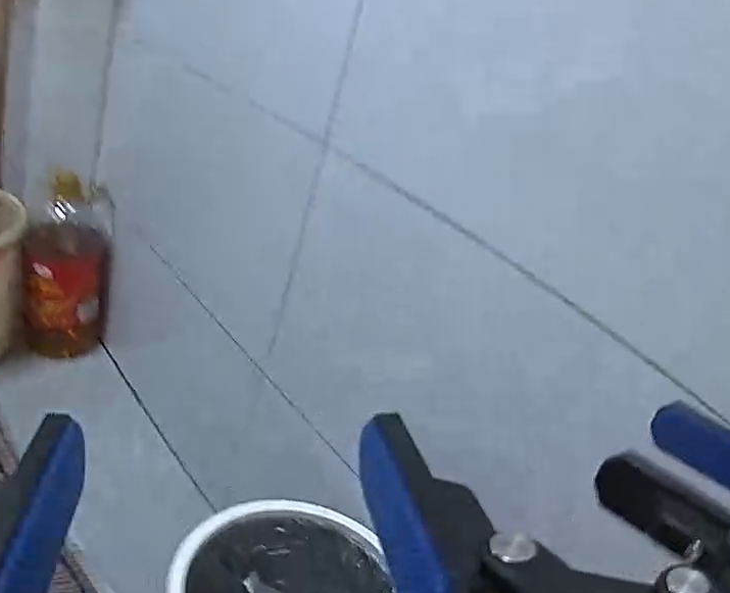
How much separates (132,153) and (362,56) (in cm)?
54.6

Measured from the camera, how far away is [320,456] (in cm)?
71.6

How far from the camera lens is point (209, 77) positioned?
0.764 meters

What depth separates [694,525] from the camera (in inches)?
5.65

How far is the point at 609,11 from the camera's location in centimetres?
39.6

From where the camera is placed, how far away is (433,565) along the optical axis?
83 mm

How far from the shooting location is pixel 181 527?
2.894 feet

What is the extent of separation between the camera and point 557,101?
17.46 inches

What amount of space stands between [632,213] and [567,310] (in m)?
0.092

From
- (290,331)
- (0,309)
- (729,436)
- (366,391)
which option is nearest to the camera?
(729,436)

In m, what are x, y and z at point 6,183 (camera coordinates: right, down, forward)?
(-0.711, -0.227, 1.093)

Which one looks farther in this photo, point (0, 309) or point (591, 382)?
point (0, 309)

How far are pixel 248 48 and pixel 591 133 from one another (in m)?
0.442

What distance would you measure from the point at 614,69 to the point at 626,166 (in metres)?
0.069

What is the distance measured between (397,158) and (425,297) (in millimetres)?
129

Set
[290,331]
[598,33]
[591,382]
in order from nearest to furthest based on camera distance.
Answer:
[598,33] < [591,382] < [290,331]

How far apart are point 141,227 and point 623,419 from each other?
2.623 ft

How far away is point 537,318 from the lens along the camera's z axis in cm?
49.0

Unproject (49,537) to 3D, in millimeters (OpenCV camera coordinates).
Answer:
(-47, 39, 84)

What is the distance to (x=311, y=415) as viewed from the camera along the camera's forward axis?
717 millimetres

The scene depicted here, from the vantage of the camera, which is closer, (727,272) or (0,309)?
(727,272)

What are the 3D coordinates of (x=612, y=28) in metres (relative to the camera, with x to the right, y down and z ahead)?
(0.187, -0.185, 0.398)
